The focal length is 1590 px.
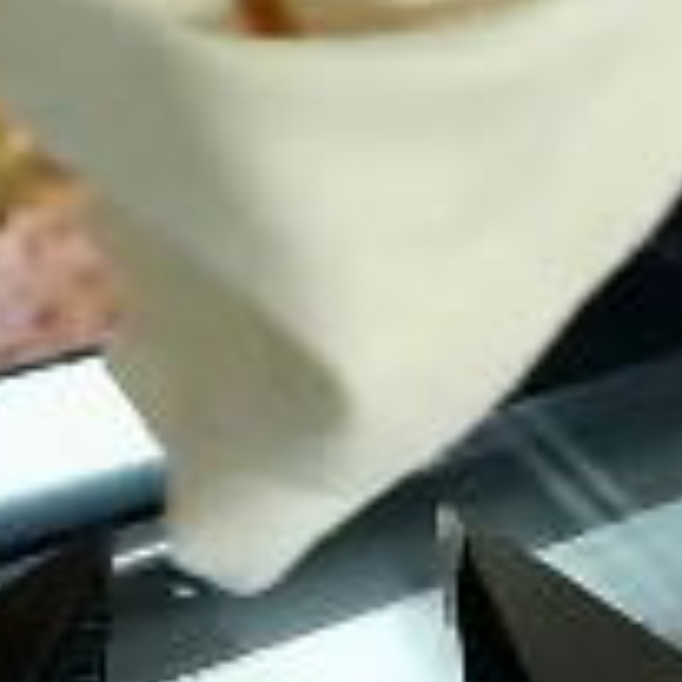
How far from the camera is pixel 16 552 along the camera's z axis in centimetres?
29.3

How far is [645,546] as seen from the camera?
38.8 centimetres

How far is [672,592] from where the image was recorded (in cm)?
40.3

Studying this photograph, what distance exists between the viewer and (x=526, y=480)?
355 mm

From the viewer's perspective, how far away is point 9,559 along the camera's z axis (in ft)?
0.960

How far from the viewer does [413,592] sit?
352mm

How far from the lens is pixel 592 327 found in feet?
1.118

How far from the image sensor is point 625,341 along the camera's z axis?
0.348 metres
